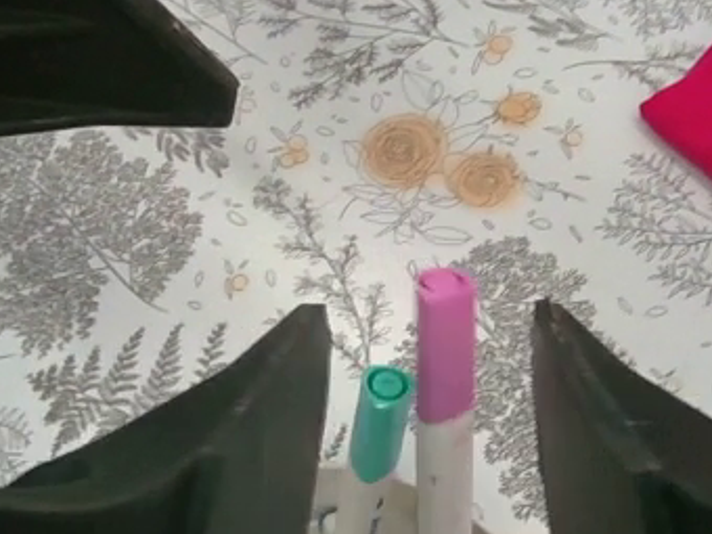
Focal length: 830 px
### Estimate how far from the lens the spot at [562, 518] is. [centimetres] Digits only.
11.9

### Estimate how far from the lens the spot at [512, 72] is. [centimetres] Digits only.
37.4

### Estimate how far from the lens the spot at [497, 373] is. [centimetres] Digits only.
31.8

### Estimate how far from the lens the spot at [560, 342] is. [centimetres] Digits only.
12.1

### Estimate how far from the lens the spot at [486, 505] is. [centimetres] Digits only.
30.0

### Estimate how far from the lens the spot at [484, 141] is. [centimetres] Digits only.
36.2

